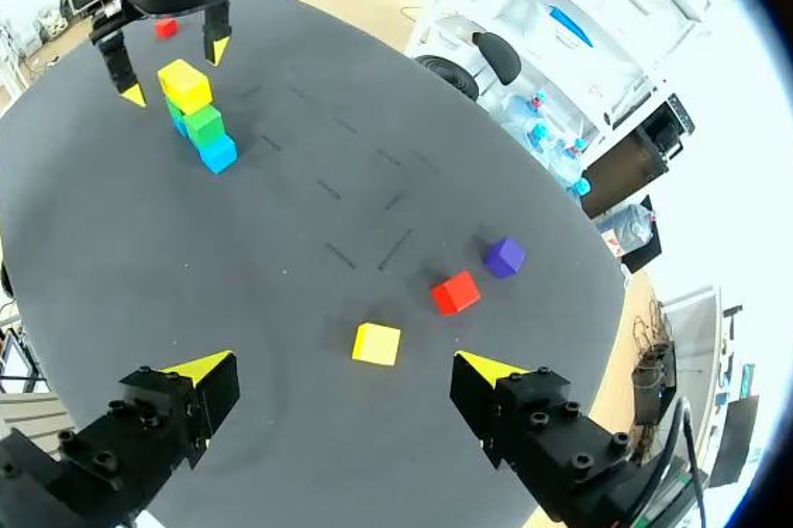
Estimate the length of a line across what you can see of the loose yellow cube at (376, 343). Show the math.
Actual size ≈ 3.2 cm
Edges: (372, 364), (380, 325)
Size in the image = √((380 - 372)² + (364 - 325)²) = 40 px
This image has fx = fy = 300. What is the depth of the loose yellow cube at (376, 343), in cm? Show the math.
Depth = focal length · actual size / size in the image = 300 · 3.2 / 40 = 24.0 cm
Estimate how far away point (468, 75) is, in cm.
103.0
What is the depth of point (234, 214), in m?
0.27
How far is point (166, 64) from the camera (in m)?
0.33
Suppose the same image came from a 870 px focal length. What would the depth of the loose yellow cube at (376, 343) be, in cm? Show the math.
Depth = focal length · actual size / size in the image = 870 · 3.2 / 40 = 69.6 cm
